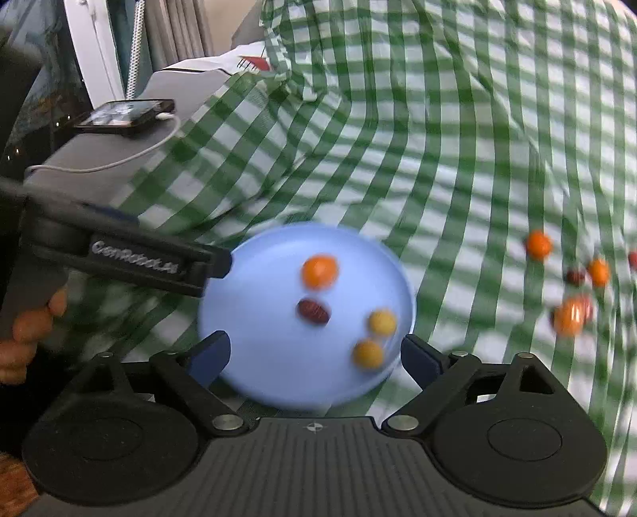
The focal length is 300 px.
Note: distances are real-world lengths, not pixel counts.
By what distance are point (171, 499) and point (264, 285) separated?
27.1cm

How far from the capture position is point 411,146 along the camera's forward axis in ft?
1.501

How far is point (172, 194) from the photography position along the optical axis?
30.0cm

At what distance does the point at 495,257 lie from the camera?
1.029ft

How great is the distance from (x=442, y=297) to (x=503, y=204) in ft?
0.678

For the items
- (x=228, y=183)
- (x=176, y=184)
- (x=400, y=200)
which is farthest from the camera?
(x=400, y=200)

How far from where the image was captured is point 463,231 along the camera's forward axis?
13.53 inches

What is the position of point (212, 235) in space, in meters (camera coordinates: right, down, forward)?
(-0.121, -0.036, 0.334)

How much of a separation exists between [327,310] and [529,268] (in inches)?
10.04

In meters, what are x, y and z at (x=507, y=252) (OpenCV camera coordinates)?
(0.238, -0.017, 0.317)

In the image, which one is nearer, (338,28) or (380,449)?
(380,449)

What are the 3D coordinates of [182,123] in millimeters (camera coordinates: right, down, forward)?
(-166, -177, 313)

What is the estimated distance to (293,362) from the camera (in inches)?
9.78

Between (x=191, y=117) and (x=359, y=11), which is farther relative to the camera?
(x=359, y=11)

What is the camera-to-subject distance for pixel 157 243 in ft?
0.385

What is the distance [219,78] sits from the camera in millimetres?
369

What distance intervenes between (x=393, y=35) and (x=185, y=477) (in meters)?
0.599

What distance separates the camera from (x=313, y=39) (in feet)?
1.531

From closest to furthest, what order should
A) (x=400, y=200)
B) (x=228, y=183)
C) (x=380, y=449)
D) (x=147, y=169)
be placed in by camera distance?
(x=380, y=449) → (x=147, y=169) → (x=228, y=183) → (x=400, y=200)

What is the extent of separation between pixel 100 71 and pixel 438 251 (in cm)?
111.1

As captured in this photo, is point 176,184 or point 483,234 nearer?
point 176,184

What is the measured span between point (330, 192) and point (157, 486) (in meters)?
0.396

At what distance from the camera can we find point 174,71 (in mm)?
372
